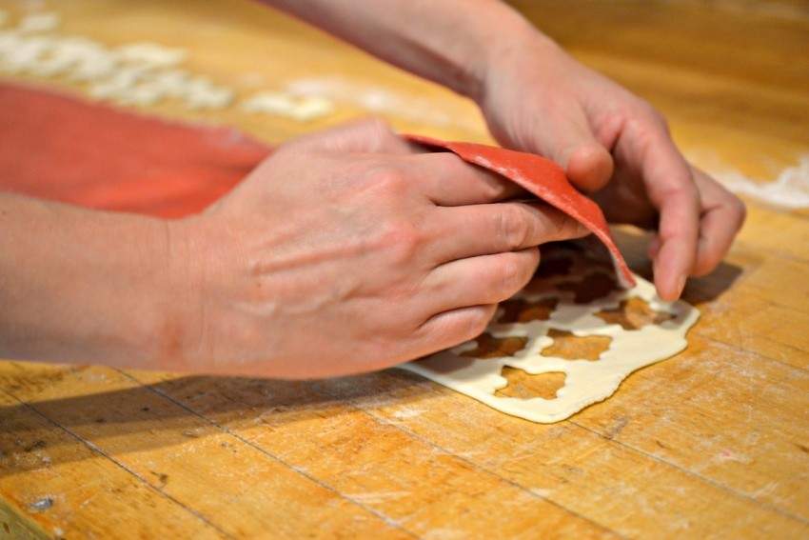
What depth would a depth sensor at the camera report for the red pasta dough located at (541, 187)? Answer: ~20.6 inches
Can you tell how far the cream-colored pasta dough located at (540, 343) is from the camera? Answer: ~21.8 inches
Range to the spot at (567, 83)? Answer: ~23.6 inches
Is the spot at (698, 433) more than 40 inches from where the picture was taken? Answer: No
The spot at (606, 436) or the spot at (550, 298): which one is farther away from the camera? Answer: The spot at (550, 298)
